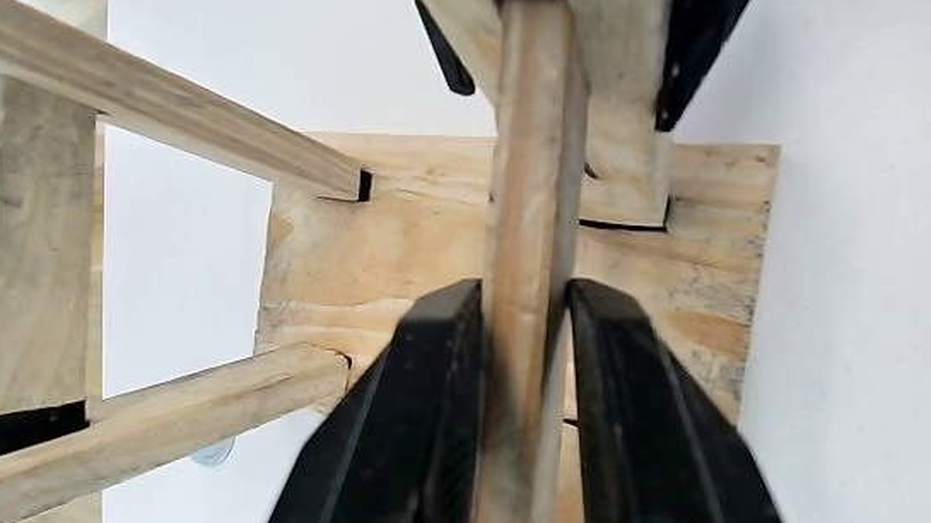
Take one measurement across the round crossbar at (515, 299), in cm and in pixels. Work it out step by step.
Real size ≈ 1.3 cm
Edge pixels: (482, 297), (561, 302)
Apparent size = √((561 − 482)² + (302 − 297)²) = 79 px
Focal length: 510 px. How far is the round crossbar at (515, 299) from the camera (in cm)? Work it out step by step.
Distance from the camera = focal length × real size ÷ apparent size = 510 × 1.3 ÷ 79 = 8.4 cm
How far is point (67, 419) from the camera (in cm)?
14.5
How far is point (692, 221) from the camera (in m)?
0.18
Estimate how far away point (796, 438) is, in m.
0.17
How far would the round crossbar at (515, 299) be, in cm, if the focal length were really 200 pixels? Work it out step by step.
Distance from the camera = focal length × real size ÷ apparent size = 200 × 1.3 ÷ 79 = 3.3 cm
